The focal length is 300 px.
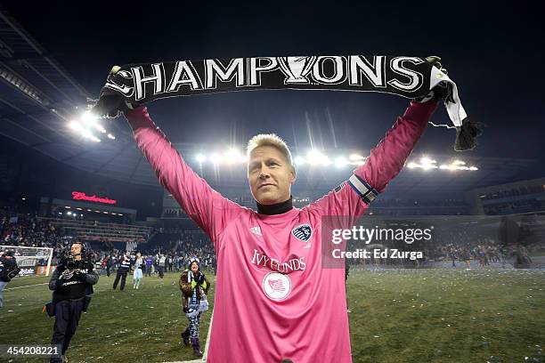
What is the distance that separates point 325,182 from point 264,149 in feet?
145

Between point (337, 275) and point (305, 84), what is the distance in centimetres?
139

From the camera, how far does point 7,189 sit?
33000 mm

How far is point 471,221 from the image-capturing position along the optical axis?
1585 inches

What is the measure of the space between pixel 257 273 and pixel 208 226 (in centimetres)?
50

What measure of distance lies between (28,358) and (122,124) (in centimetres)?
2362

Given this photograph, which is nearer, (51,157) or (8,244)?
(8,244)

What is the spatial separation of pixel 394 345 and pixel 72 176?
45.4 metres

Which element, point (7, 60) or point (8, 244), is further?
point (8, 244)

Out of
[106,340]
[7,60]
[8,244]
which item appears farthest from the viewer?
[8,244]

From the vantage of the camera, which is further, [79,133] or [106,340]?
[79,133]

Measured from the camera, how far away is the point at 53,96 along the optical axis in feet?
72.6

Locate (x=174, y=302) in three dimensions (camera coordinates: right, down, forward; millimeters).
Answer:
(-4432, 5484, 13484)

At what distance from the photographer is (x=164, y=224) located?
49688 millimetres

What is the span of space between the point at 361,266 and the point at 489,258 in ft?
38.0

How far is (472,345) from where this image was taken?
692 centimetres

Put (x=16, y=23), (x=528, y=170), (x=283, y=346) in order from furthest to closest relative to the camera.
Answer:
(x=528, y=170), (x=16, y=23), (x=283, y=346)

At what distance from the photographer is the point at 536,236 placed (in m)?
28.3

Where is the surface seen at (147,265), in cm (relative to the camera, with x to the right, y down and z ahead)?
(-1203, 809, 2852)

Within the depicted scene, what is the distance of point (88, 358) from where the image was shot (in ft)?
21.9

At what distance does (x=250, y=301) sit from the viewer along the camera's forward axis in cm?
156

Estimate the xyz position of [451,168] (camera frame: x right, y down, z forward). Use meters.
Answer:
(23.13, -1.67, 38.44)

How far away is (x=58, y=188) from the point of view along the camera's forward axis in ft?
127
